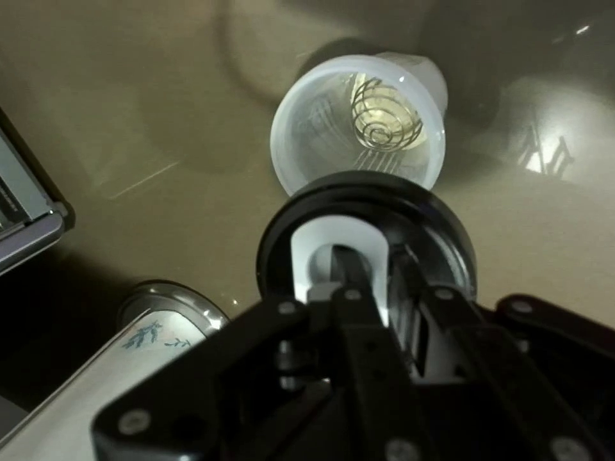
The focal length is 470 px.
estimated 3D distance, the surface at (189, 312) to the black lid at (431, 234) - 16.0 in
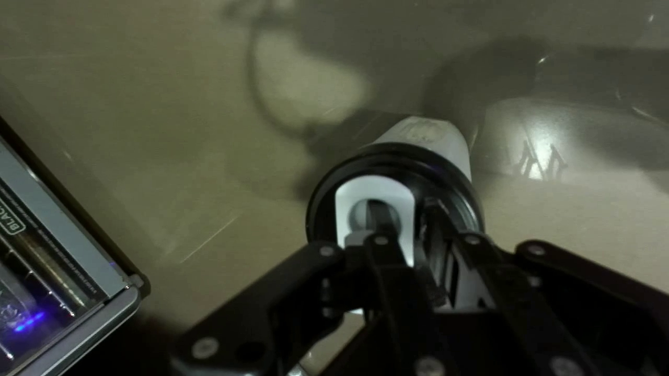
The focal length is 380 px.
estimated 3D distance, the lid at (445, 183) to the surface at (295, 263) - 3.6 in
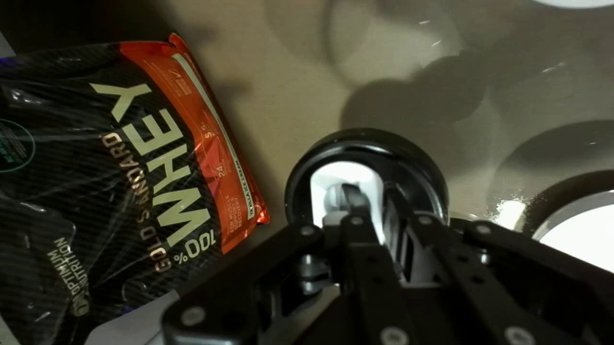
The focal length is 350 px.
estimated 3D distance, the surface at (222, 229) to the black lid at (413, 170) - 12.4 in
